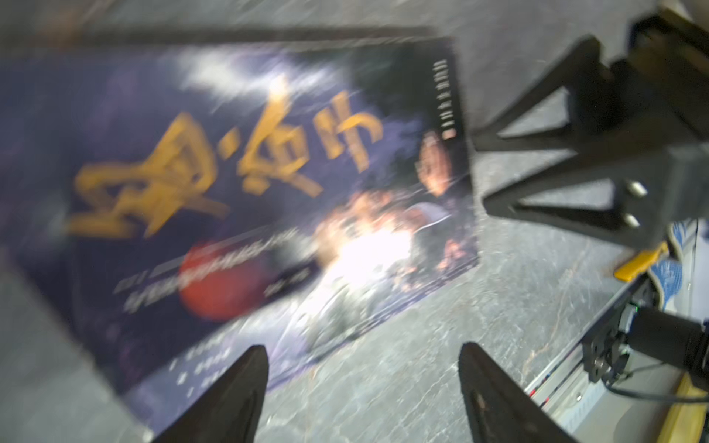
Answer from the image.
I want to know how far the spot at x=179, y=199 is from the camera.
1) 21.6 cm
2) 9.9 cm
2

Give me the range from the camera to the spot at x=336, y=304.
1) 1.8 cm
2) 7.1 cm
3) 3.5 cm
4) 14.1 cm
4

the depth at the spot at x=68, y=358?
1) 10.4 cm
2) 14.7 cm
1

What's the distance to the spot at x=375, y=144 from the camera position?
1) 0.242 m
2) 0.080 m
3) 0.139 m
3

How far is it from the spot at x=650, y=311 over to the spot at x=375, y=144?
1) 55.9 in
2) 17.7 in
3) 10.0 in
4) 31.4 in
2

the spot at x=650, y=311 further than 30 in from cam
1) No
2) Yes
1

